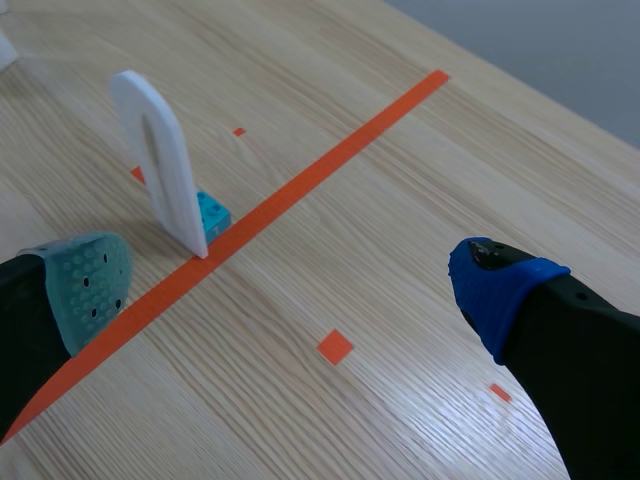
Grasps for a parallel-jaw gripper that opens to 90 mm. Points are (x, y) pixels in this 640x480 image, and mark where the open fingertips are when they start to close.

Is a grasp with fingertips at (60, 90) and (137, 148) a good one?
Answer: No

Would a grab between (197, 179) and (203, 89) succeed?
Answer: No

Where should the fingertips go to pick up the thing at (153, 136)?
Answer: [[106, 143], [198, 120]]

